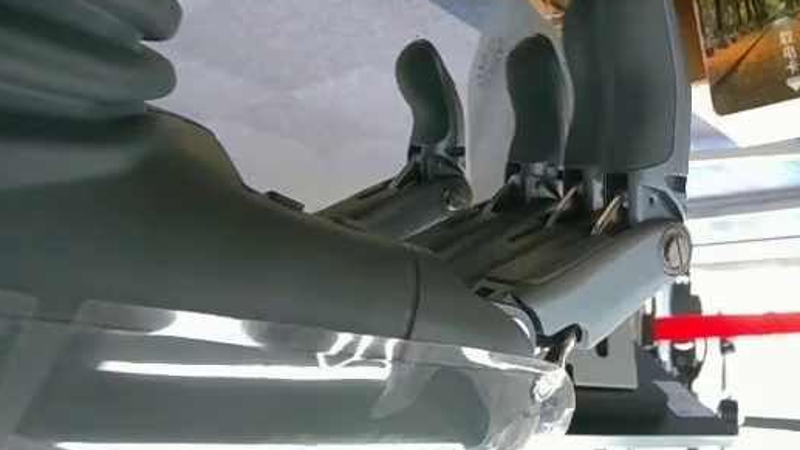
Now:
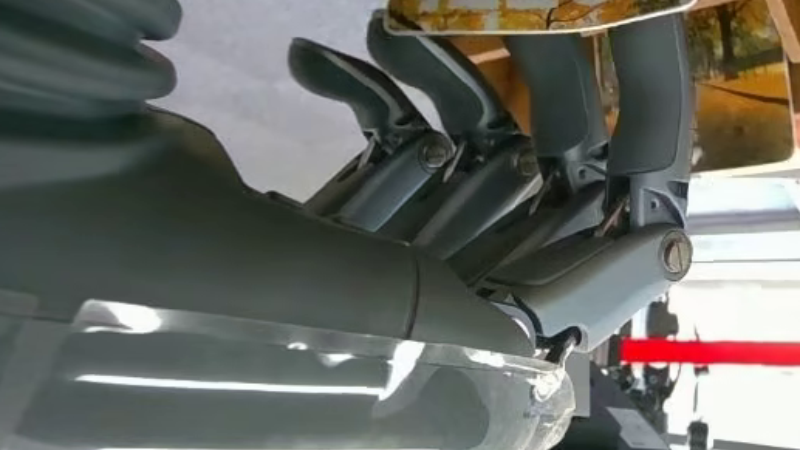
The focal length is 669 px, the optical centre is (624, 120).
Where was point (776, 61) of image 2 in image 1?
out of view
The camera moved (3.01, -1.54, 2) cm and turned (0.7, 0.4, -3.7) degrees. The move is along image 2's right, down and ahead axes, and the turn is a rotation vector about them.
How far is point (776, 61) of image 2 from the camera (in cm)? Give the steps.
In image 1: out of view, so can't triangulate
Estimated depth: about 16.5 cm
